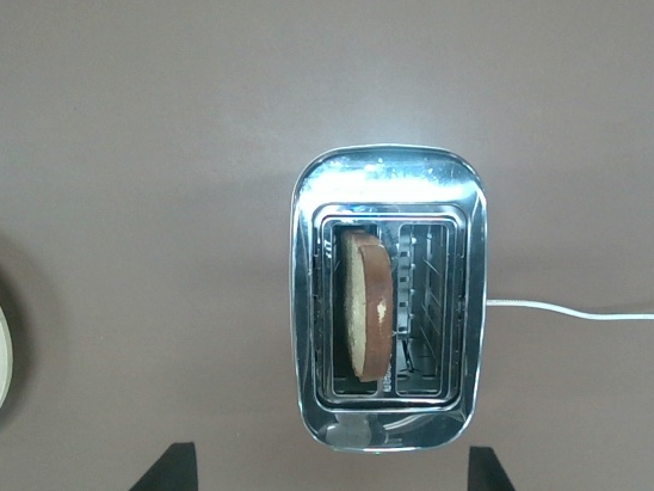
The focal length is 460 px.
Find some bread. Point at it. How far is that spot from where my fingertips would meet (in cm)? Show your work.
Where the fingertips would meet: pixel (337, 456), depth ≈ 16.4 cm
Bread: pixel (369, 299), depth ≈ 30.9 cm
Forward = object depth − fingertip depth = 30.9 − 16.4 = 14.5 cm
Right of the fingertips ≈ 1.1 cm
Down from the fingertips ≈ -5.3 cm
Straight-line distance = √(forward² + right² + down²) = √(14.5² + 1.1² + (-5.3)²) = 15.5 cm
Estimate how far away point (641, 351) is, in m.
0.562
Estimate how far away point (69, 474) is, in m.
0.584
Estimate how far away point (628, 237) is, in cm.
53.5
